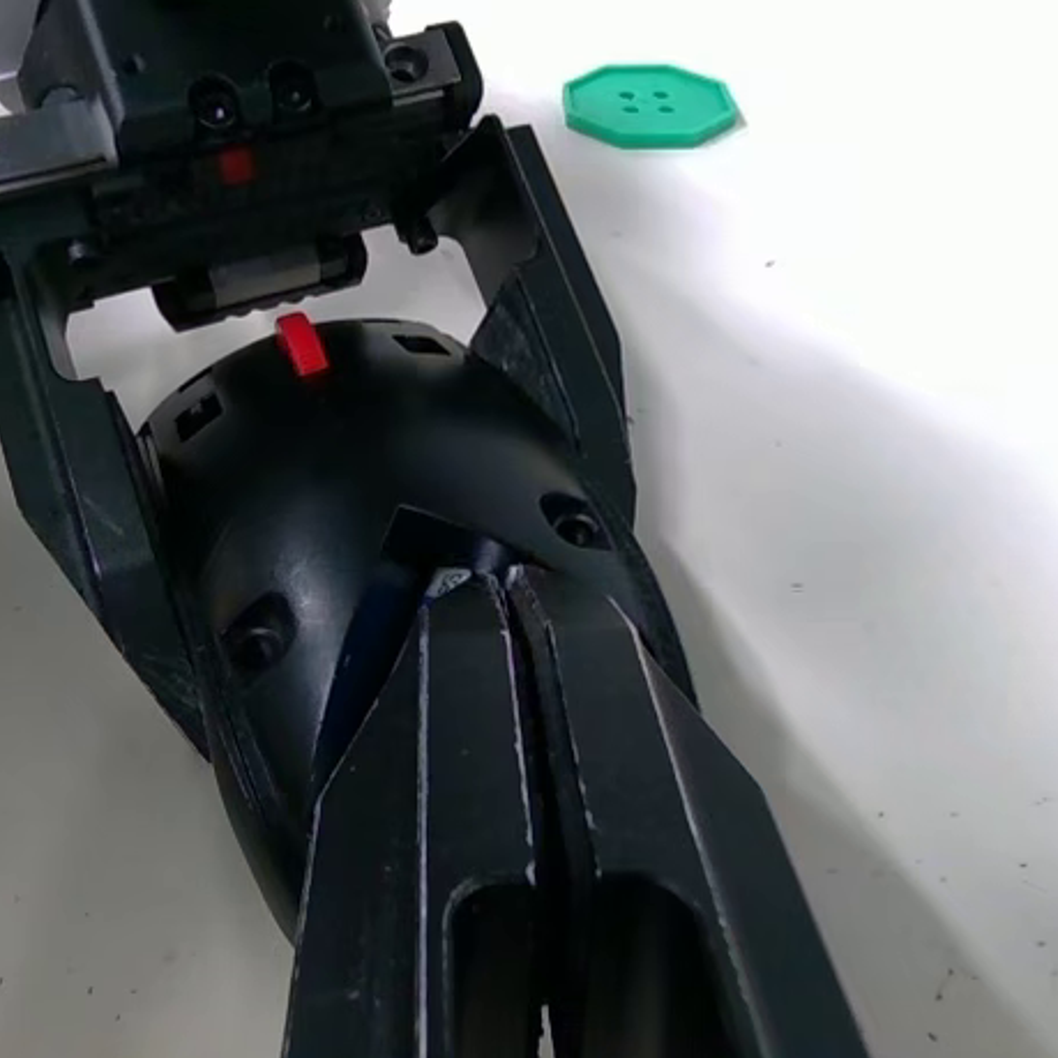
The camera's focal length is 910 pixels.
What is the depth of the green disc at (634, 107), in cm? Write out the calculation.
Actual size ≈ 4.7 cm
Opposite edges: (565, 107), (736, 107)
Size in the image = 736 - 565 = 171 px
Depth = focal length * actual size / size in the image = 910 * 4.7 / 171 = 25.0 cm
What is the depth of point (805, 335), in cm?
18.5
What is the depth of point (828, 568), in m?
0.143
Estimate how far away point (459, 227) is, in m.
0.153
